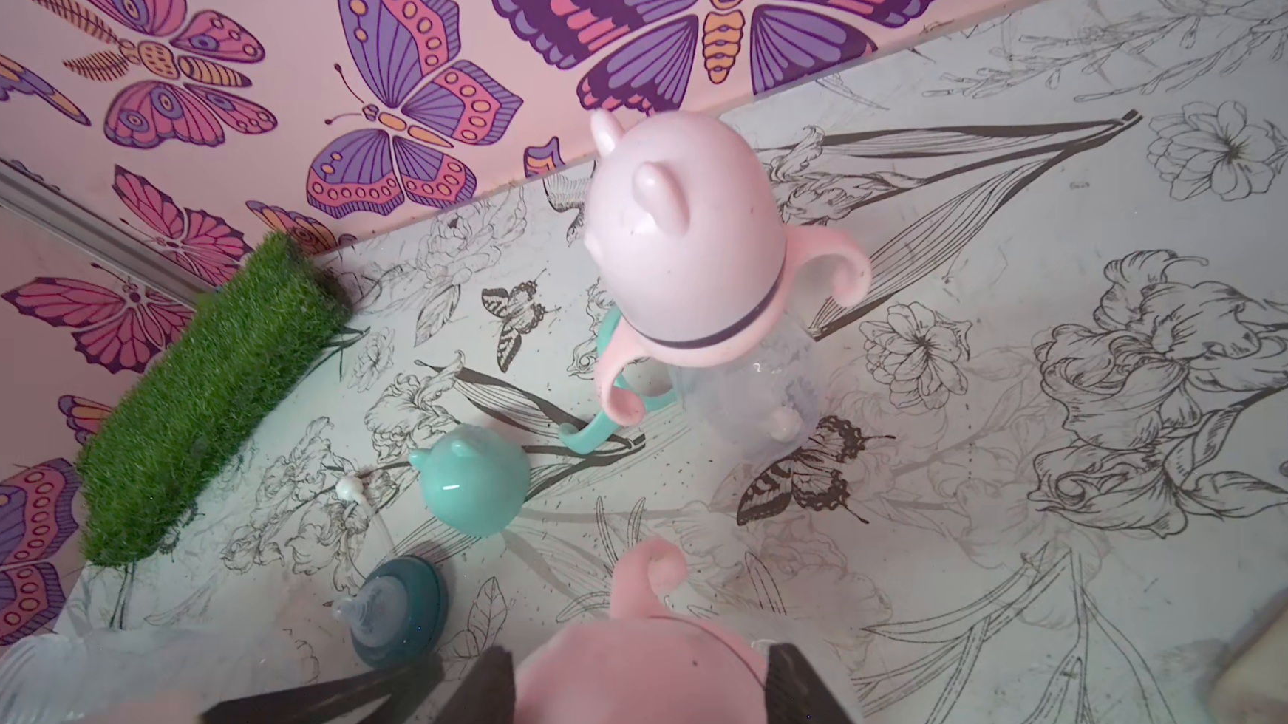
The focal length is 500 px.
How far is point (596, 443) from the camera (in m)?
0.317
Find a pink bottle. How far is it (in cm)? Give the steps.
Location: (694, 249)
Opposite edges: (626, 131), (747, 354)
Span in pixels = √((747 - 626)² + (354 - 131)²) = 254 px
Real span ≈ 8.3 cm
Distance = focal length × real span / span in pixels = 500 × 8.3 / 254 = 16.3 cm
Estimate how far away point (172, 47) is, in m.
0.448
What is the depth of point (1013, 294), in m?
0.273
